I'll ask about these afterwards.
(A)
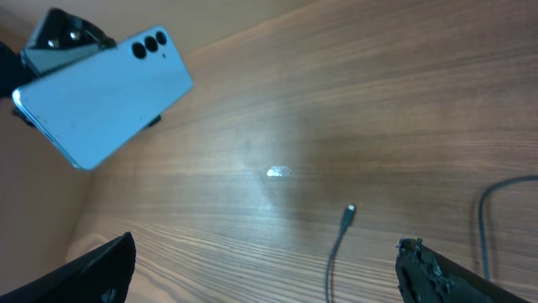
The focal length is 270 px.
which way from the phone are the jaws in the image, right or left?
Right.
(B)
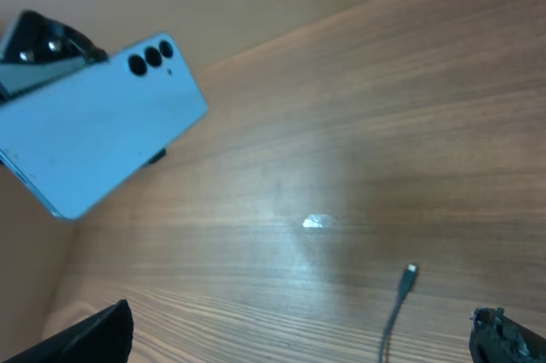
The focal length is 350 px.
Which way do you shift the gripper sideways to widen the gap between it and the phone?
Right.
